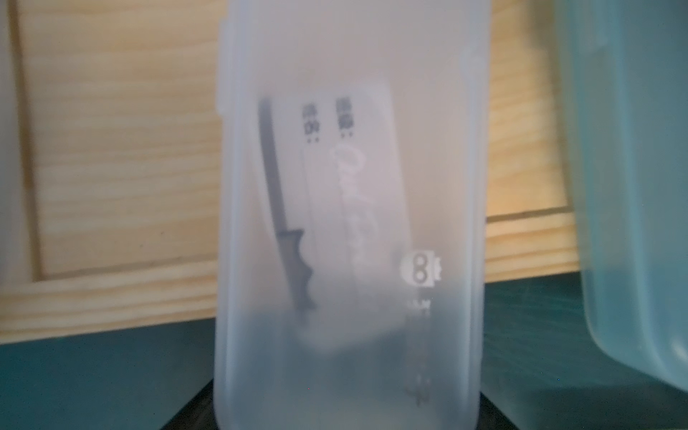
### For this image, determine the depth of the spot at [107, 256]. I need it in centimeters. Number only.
9.0

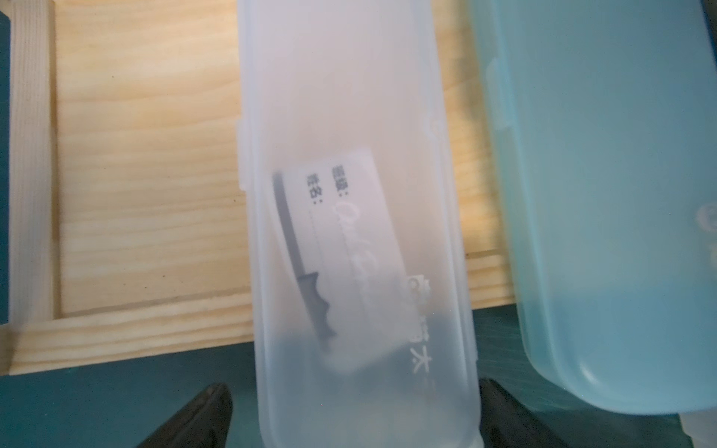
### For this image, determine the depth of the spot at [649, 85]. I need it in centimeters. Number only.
8.8

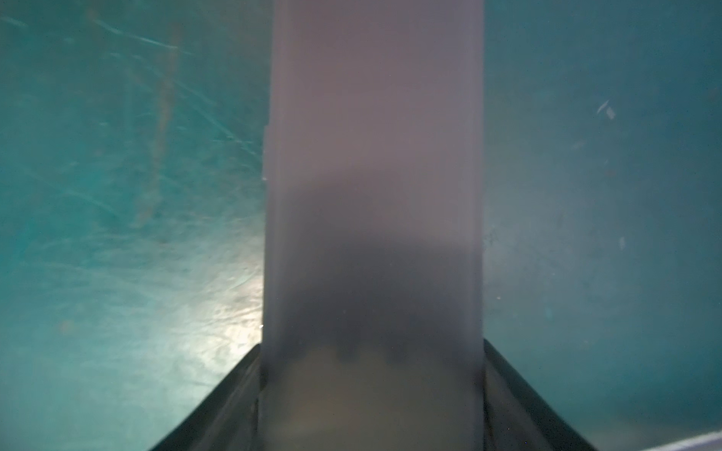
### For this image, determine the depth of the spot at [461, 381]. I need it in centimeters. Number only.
8.1

